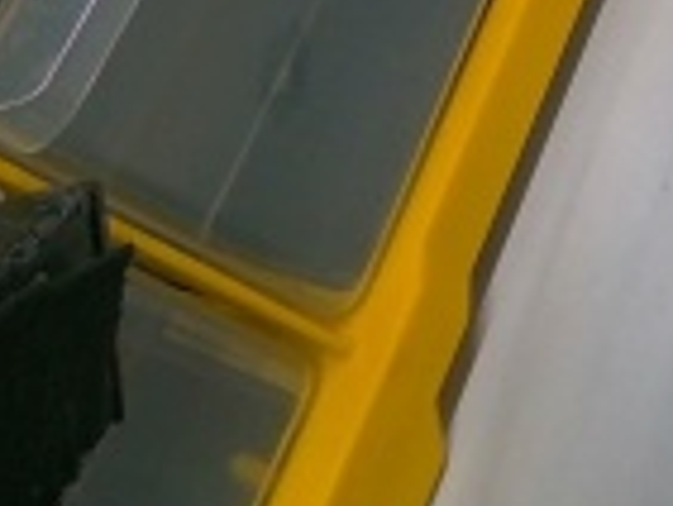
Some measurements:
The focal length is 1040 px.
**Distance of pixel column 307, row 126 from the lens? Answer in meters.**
Depth: 0.186 meters.

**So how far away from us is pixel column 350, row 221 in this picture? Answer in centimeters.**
19.3 centimeters or so.

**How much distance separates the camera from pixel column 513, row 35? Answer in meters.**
Depth: 0.203 meters.

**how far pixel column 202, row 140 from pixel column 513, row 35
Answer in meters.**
Looks like 0.068 meters.

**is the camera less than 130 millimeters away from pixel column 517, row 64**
no

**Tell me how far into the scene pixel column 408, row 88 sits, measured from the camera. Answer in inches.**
It's roughly 7.8 inches from the lens.

